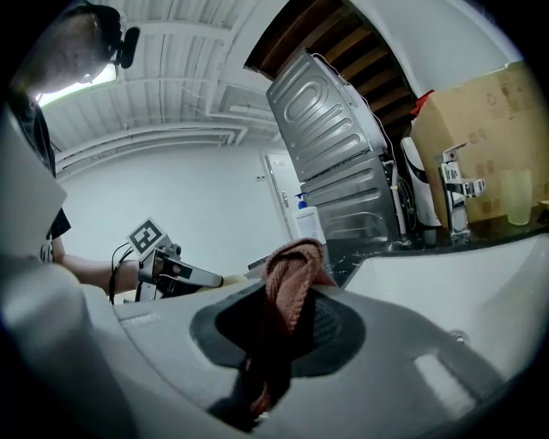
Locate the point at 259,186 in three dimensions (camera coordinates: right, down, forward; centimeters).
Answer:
(-33.6, -57.0, 242.8)

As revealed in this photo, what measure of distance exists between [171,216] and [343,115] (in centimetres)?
212.8

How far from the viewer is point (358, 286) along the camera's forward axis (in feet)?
0.62

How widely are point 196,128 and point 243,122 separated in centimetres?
79.7

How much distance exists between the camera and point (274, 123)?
2091 millimetres

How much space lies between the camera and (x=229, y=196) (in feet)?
6.77

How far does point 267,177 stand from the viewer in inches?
100.98

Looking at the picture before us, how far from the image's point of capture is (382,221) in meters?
0.51

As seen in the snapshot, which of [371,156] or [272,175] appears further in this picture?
[272,175]

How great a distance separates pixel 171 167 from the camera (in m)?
1.60

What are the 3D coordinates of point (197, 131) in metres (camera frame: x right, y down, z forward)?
(-1.210, -1.293, 1.591)

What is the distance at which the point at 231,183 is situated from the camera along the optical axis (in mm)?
2116

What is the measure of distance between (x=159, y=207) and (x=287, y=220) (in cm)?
221.5

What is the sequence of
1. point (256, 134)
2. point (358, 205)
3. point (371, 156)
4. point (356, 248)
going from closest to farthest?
point (356, 248), point (371, 156), point (358, 205), point (256, 134)

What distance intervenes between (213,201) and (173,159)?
963mm

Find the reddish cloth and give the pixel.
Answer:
(290, 279)

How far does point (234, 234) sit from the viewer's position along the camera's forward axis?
2002 mm

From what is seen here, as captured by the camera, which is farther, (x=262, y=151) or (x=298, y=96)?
(x=262, y=151)
